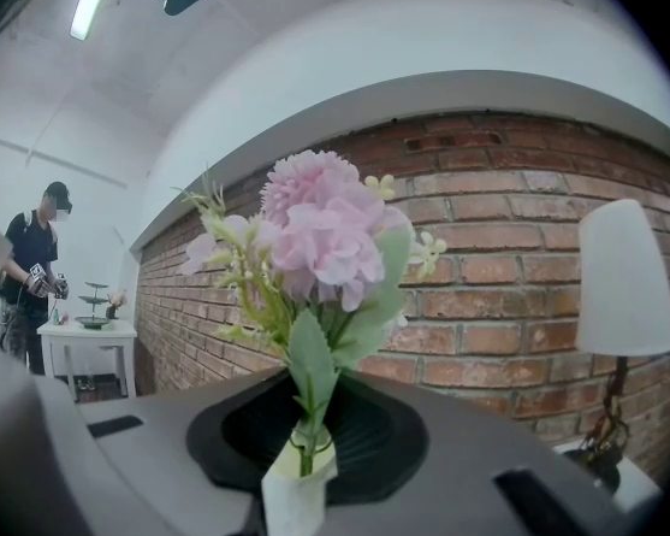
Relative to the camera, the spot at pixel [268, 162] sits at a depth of 496 millimeters.
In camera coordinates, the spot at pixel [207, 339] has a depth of 518 millimeters.
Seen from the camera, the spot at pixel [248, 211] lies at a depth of 548 millimeters.
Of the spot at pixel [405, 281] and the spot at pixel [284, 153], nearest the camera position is the spot at pixel [405, 281].
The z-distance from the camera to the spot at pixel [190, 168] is 549 millimeters.
